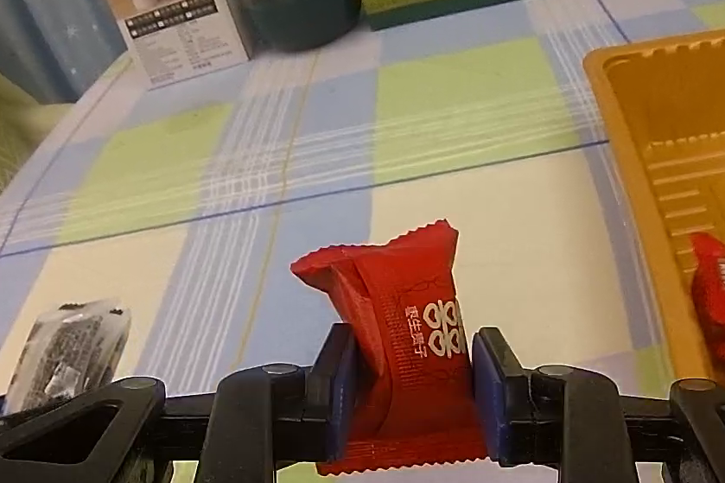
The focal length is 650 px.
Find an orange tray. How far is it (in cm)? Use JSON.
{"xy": [716, 117], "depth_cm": 39.7}
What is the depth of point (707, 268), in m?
0.259
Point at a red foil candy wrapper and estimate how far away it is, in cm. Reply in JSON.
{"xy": [395, 293], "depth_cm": 13.8}
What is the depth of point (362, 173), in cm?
46.9
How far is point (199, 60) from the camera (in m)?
0.681
